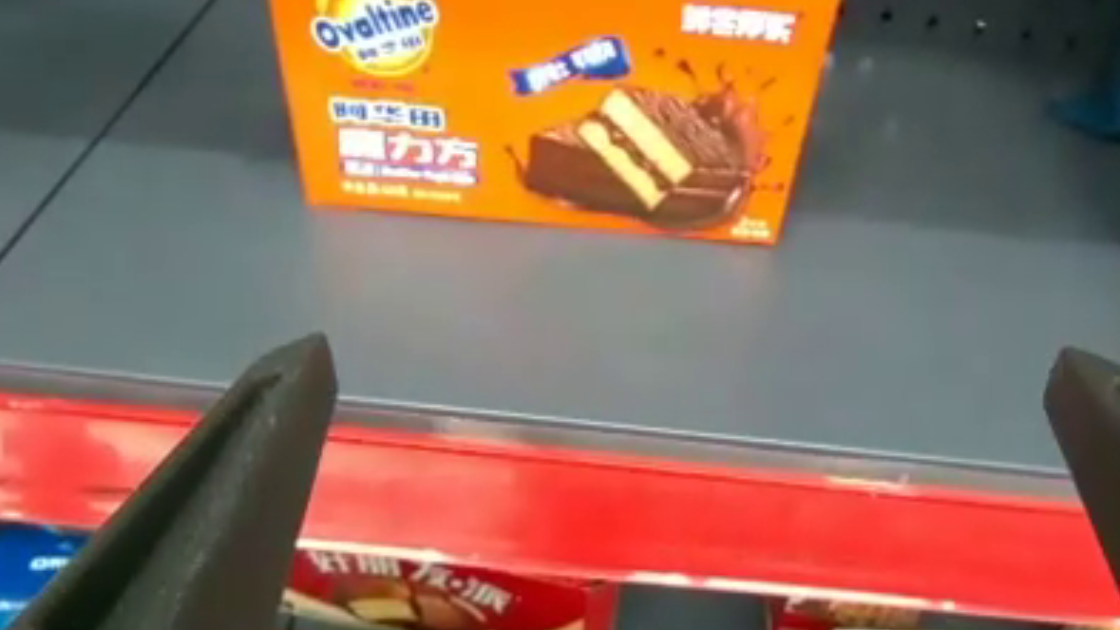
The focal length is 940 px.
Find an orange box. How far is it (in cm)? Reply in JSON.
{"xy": [557, 55], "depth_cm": 30.3}
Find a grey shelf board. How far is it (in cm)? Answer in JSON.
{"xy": [859, 343], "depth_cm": 32.7}
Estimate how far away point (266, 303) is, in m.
0.306
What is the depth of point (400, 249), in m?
0.334
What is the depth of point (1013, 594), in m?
0.298
